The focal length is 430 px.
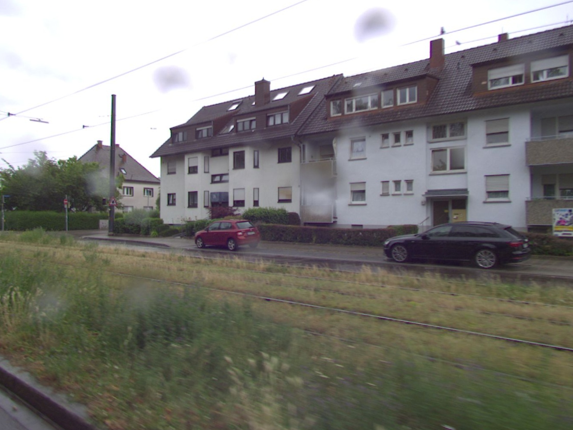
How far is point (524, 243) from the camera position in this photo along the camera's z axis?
13920 millimetres

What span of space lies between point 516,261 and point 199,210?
990 inches

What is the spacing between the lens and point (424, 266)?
15.1 metres

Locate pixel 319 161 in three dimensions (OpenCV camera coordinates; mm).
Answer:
(2104, -3391, 27949)

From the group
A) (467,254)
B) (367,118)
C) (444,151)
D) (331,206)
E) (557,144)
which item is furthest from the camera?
(331,206)

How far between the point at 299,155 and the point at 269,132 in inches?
121

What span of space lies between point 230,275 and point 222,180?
81.6 ft

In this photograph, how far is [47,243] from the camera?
73.9 feet

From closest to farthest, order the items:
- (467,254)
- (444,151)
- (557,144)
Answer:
(467,254)
(557,144)
(444,151)

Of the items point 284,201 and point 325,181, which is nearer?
point 325,181

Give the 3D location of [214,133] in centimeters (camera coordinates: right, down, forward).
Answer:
(-602, -652, 3512)

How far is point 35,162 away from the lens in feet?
154

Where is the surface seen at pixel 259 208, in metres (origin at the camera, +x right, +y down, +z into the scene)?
(-2.03, -0.47, 31.38)

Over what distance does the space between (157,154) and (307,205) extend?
54.2 feet

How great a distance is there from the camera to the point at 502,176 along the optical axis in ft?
73.4

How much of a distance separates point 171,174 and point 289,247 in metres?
18.2

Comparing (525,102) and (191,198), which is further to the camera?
(191,198)

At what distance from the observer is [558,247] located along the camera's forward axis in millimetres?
16673

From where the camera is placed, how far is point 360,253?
844 inches

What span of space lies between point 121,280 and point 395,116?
19559 mm

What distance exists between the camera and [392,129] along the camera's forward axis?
1010 inches

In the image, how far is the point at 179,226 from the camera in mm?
37127
